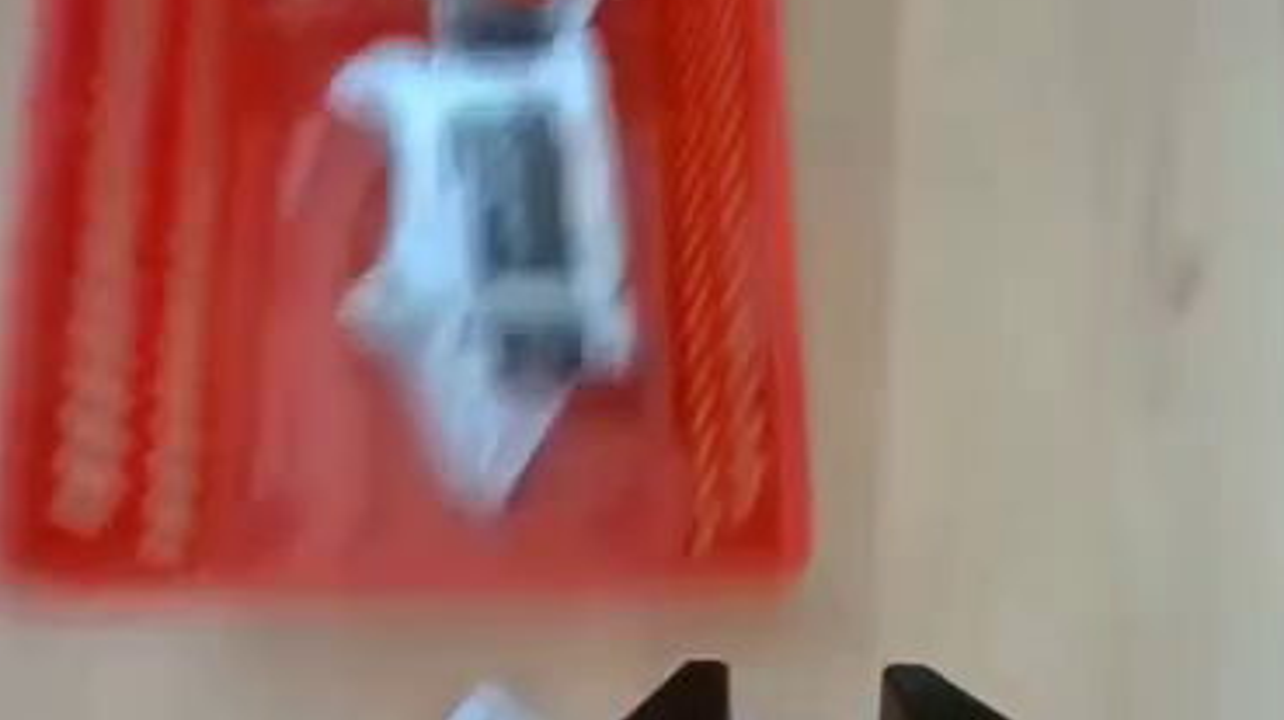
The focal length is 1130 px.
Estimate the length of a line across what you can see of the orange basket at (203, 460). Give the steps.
Actual span ≈ 11.6 cm
Edges: (15, 241), (791, 241)
Span in the image = 791 − 15 = 776 px
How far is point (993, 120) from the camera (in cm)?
25.8
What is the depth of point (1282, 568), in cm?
23.0
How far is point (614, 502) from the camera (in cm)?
22.1
